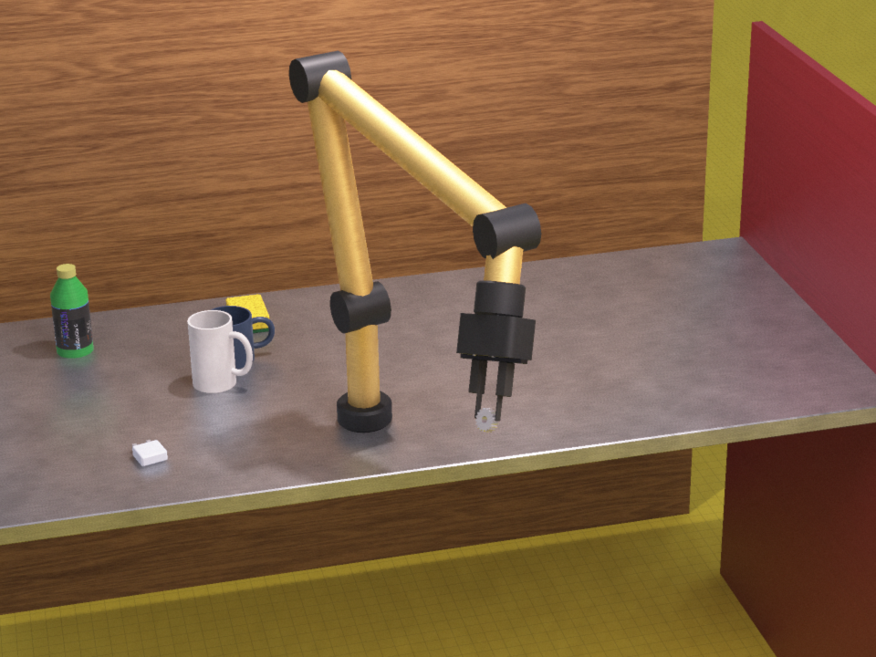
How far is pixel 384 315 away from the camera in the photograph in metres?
2.848

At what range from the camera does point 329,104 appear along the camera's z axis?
2.755 m

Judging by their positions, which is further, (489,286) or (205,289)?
(205,289)

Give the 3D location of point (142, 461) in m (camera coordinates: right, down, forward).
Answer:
(-0.435, 0.196, 2.823)

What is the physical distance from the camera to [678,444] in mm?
2900

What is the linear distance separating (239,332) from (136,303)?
562 millimetres

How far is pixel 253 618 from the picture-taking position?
12.391ft

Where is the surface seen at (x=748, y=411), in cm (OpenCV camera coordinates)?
(47.8, 12.7, 295.1)

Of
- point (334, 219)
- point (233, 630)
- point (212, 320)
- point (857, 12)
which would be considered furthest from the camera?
point (857, 12)

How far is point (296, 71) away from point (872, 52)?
4.484m

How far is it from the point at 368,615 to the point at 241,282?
28.04 inches

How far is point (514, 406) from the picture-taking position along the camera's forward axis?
2976 mm

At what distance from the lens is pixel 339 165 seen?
2792mm

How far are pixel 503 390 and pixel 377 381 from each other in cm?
38.5

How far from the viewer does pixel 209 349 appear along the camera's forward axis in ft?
9.836

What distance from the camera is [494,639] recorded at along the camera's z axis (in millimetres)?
3700

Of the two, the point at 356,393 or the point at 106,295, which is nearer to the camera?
the point at 356,393

